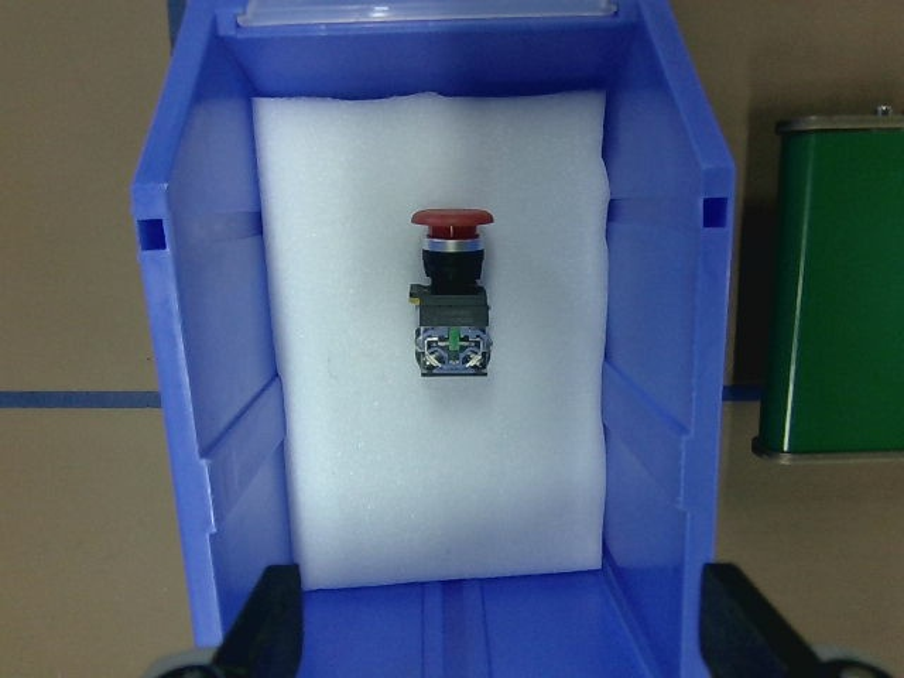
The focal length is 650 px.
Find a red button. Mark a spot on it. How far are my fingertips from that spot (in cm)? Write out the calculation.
Where the fingertips would meet: at (506, 576), depth: about 16.0 cm
Red button: at (447, 225), depth: about 29.4 cm
Ahead = object depth - fingertip depth = 29.4 - 16.0 = 13.4 cm
Right of the fingertips: about -1.6 cm
Down from the fingertips: about -11.0 cm
Distance = sqrt(ahead^2 + right^2 + down^2) = sqrt(13.4^2 + (-1.6)^2 + (-11.0)^2) = 17.4 cm
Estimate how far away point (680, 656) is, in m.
0.257
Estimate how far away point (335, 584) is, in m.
0.361
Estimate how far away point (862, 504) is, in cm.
40.3
